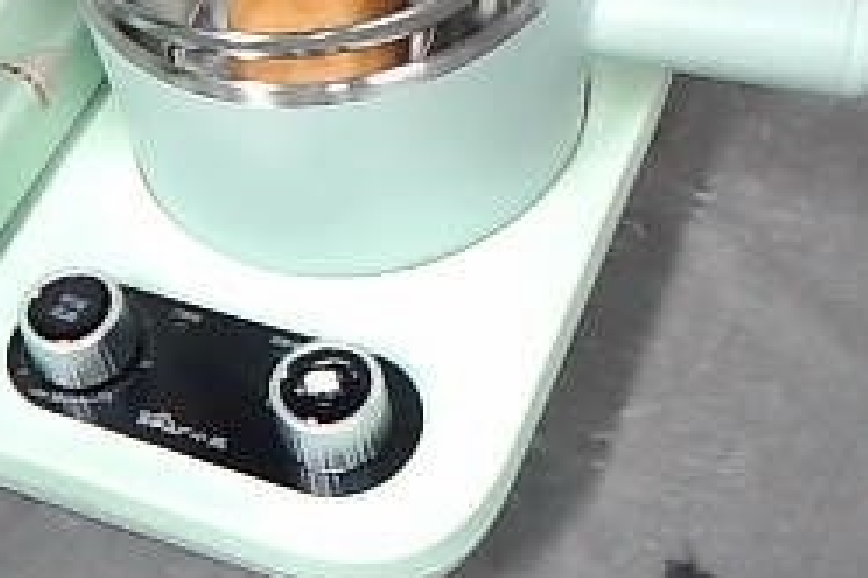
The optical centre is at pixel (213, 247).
Prompt: Camera-frame coordinates of the knob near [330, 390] (x right, y down, z forward), in mm?
Response: 33, 41, 446

